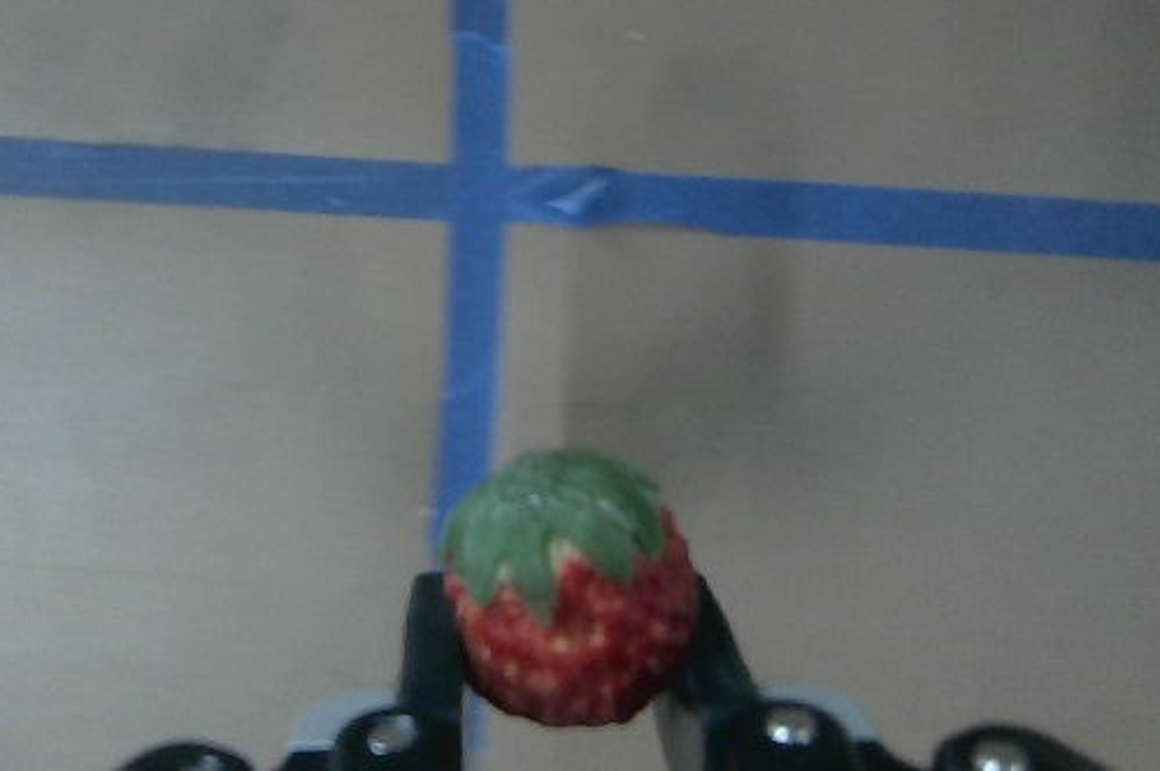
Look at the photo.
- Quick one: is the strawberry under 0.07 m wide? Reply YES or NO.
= YES
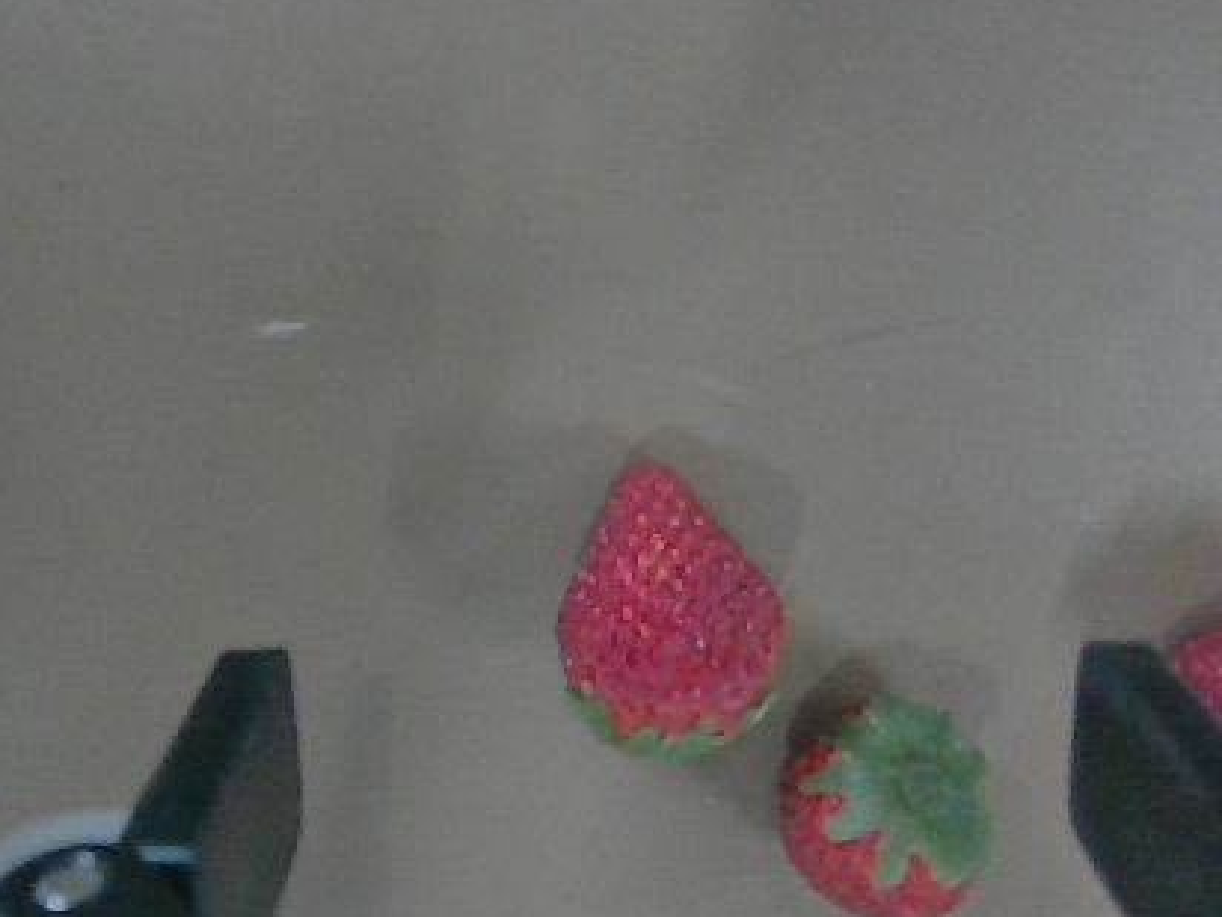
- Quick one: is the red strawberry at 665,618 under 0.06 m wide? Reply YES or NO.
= YES
